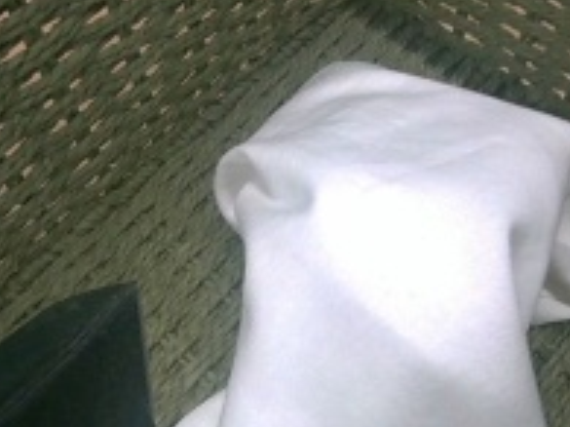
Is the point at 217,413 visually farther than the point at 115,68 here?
No

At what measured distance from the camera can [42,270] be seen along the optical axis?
0.23 meters

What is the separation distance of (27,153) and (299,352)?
11.3 cm

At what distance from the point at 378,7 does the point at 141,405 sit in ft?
0.75

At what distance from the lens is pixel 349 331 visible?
134 mm

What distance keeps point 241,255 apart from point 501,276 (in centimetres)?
11.4

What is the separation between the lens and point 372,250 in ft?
0.46

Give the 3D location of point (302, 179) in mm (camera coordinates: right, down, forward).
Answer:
(5, -8, 157)

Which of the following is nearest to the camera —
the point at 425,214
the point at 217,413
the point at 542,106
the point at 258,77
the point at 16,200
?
the point at 425,214

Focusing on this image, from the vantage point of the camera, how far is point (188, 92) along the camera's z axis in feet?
0.80

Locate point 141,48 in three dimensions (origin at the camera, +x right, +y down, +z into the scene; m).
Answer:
(-0.044, -0.052, 0.216)

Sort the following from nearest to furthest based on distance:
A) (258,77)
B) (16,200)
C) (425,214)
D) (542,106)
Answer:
(425,214), (16,200), (542,106), (258,77)

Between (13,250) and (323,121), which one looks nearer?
(323,121)

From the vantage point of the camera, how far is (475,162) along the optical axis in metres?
0.15

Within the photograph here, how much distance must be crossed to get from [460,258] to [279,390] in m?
0.05

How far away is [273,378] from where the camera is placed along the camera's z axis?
0.14 metres

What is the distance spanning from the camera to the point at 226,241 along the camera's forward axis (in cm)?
23.1

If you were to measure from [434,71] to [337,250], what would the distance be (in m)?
0.14

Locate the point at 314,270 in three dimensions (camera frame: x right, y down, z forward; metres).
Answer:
(0.007, 0.013, 0.142)

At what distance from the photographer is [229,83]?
0.26 meters

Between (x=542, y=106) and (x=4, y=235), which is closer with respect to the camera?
(x=4, y=235)

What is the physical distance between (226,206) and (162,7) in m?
0.07

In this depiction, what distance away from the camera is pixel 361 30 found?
273mm
